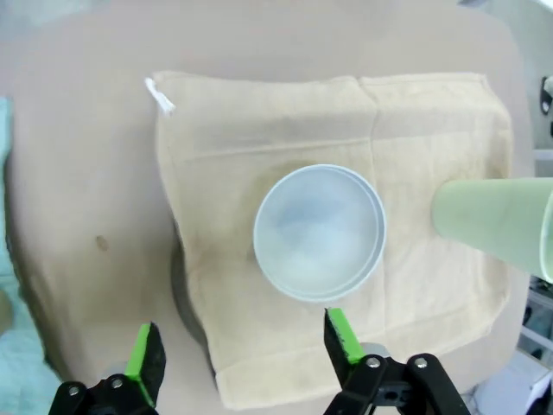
Estimate the distance between the camera and the surface at (x=121, y=35). 24.8 cm.
How far off is the surface at (x=285, y=258) from whoever took this picture? 29.2 cm.
Now find how far the surface at (x=121, y=35) is from the surface at (x=118, y=220). 18.2 cm.
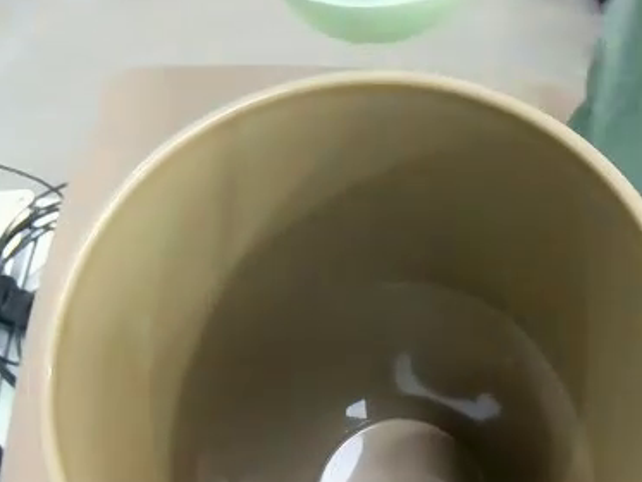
Estimate the distance between the camera and the surface at (x=587, y=38). 229.0 cm.
How far off is the surface at (x=479, y=37) from whoever took this picture? 221.7 cm.
Now find how far the surface at (x=88, y=7) is from the surface at (x=109, y=19). 14.7 cm.
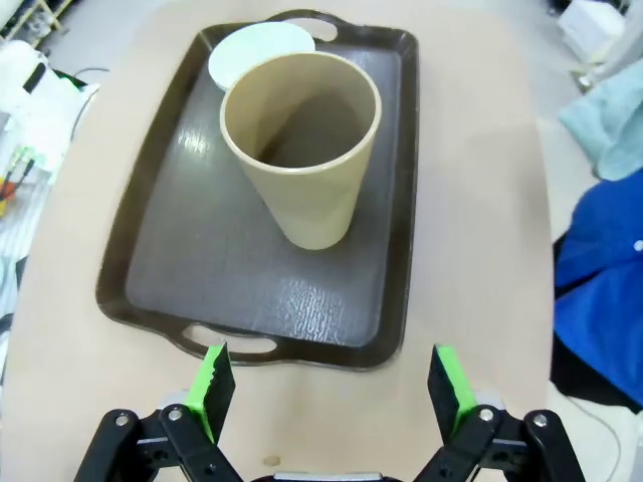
Estimate the distance between the camera and the surface at (x=542, y=99). 142.6 cm.
How far off is the surface at (x=394, y=388) from whoever took this picture? 29.2 cm.
Now find how far the surface at (x=394, y=388) is from the surface at (x=542, y=99). 170.8 cm.
